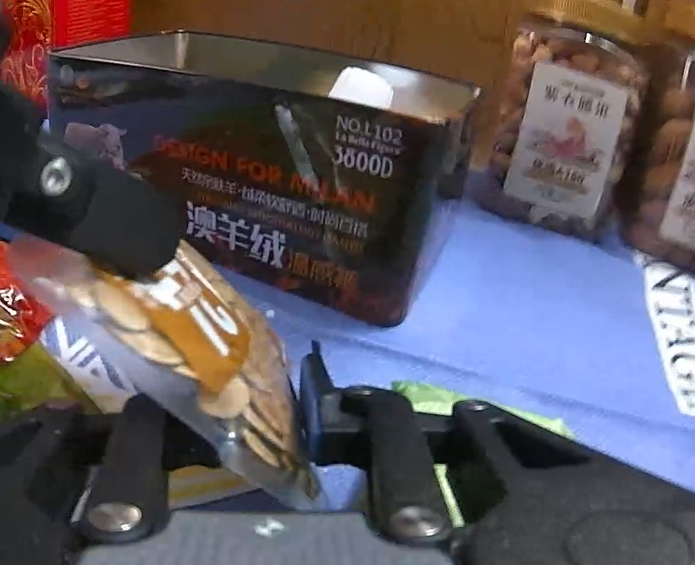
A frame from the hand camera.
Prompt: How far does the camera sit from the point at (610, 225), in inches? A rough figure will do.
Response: 12 in

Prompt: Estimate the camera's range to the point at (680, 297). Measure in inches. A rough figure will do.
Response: 10 in

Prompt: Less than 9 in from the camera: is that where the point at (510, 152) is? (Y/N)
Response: N

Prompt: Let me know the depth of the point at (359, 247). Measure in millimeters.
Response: 182 mm

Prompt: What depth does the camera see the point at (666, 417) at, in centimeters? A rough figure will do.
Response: 17 cm

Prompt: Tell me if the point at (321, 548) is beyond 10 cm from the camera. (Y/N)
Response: N

